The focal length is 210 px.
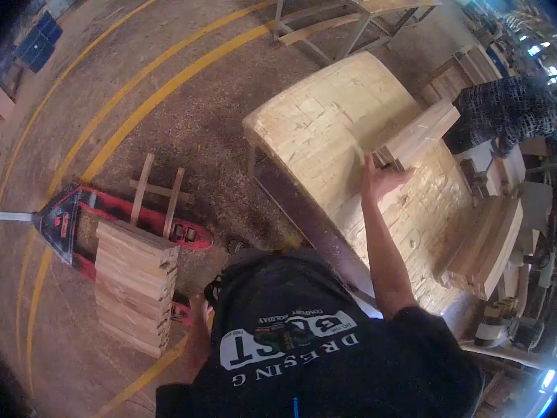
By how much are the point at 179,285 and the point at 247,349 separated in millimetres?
1286

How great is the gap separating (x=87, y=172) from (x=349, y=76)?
1877 mm

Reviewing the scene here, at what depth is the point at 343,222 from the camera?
21.71 inches

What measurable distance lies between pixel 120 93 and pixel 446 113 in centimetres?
208.5

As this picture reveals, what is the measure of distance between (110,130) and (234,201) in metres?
1.225

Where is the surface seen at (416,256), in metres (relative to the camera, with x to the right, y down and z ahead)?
(0.443, 0.152, 0.572)

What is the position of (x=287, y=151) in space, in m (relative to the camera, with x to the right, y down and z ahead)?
(0.022, -0.147, 0.531)

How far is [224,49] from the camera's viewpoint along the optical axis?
4.755 ft

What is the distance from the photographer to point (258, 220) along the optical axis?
4.488 feet

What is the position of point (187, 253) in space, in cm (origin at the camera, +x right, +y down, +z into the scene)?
(-60.0, 29.0, 129.9)

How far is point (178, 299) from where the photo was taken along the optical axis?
1.288 metres

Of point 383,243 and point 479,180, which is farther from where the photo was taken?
point 479,180

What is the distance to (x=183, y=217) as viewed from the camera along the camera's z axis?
1.307 m

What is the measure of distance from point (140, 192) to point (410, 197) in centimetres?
138.5

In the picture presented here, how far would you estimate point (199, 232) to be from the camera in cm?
131.3

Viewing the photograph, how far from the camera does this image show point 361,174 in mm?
555

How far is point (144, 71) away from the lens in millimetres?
1220

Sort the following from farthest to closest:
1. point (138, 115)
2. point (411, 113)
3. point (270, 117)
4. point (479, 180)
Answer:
point (138, 115) → point (479, 180) → point (411, 113) → point (270, 117)

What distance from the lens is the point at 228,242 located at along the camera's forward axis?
4.429ft

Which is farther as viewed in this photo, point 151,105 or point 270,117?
point 151,105

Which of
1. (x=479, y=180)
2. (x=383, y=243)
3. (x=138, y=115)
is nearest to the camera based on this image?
(x=383, y=243)

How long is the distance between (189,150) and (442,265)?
1527mm

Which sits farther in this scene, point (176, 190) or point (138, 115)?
point (138, 115)
